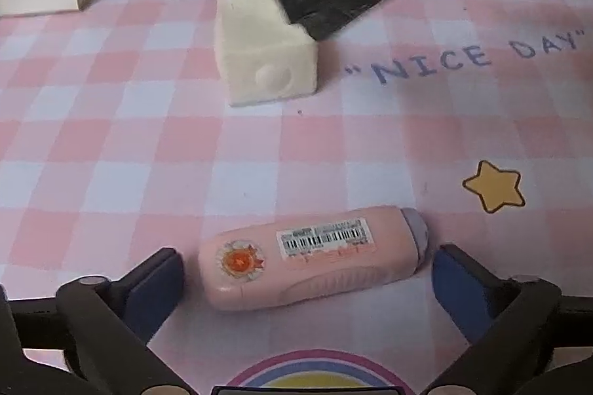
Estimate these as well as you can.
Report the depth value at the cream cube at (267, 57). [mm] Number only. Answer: 205
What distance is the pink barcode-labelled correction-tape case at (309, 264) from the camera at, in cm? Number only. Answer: 14.5
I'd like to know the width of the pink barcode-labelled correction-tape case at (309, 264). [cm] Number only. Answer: 2.7
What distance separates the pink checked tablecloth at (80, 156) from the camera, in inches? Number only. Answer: 7.8
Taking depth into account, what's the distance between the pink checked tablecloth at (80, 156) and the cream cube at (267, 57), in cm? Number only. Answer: 9.3
